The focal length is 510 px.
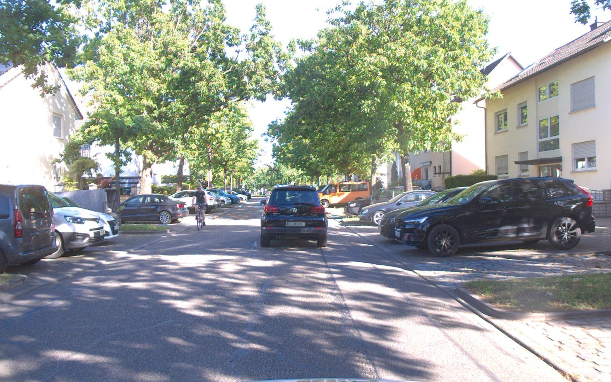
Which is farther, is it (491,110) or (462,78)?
(491,110)

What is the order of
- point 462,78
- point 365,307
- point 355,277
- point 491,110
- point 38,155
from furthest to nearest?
point 491,110
point 38,155
point 462,78
point 355,277
point 365,307

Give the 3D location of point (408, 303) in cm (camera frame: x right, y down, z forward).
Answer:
(136, 152, 711)

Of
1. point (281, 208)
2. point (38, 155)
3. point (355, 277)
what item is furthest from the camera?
point (38, 155)

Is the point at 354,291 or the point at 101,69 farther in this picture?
the point at 101,69

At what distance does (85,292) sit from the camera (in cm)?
836

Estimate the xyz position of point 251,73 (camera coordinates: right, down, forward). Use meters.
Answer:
(-2.96, -5.51, 25.97)

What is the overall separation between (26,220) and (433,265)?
8320 millimetres

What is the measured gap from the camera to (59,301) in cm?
759

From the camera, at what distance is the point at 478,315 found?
654 cm

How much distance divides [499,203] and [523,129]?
814 inches

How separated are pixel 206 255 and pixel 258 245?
6.80ft

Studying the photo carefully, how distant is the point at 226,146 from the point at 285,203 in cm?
3204

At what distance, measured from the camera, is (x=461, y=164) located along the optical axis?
43559 millimetres

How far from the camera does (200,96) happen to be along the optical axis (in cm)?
2907

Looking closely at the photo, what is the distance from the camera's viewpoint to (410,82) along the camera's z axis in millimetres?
24407

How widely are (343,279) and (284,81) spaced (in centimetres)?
2042

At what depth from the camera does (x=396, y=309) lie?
22.1ft

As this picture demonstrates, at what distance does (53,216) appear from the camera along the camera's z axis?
11.6 m

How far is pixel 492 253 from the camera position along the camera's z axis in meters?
11.7

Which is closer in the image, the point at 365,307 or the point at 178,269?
the point at 365,307

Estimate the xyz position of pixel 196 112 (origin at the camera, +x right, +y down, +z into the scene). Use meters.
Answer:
(-6.06, -3.82, 27.33)

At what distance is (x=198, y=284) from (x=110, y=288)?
1.44m
